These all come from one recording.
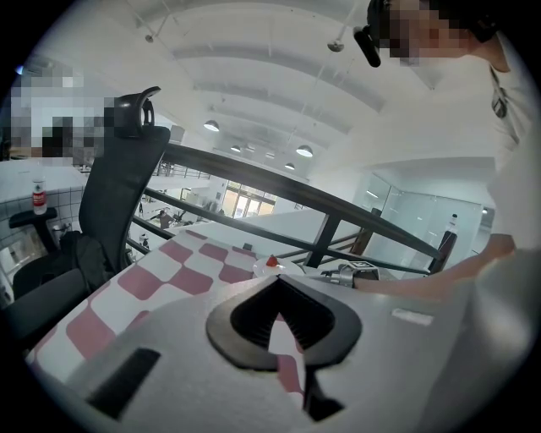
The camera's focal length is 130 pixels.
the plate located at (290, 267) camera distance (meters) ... 0.43
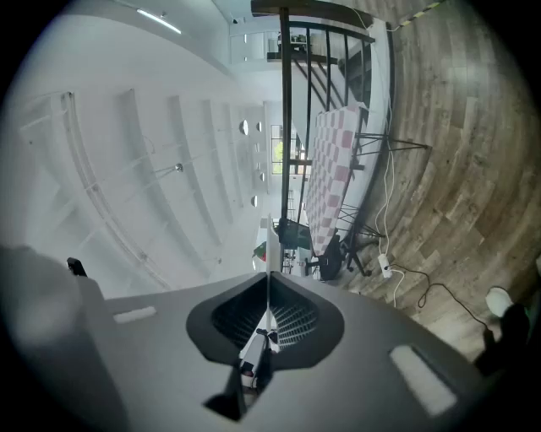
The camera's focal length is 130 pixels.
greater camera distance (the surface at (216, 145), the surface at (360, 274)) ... surface at (216, 145)
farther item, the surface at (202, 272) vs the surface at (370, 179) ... surface at (202, 272)
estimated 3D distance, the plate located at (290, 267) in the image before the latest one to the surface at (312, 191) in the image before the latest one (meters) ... 0.30
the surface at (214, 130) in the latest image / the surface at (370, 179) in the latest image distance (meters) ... 5.37
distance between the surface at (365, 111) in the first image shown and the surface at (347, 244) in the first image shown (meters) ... 3.53
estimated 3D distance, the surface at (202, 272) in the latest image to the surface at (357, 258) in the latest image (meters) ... 4.82
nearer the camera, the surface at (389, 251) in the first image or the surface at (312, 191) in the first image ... surface at (312, 191) in the first image
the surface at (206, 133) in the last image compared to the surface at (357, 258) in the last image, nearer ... surface at (357, 258) in the last image
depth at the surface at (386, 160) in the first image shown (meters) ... 2.01
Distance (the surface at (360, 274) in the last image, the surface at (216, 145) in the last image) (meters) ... 5.83
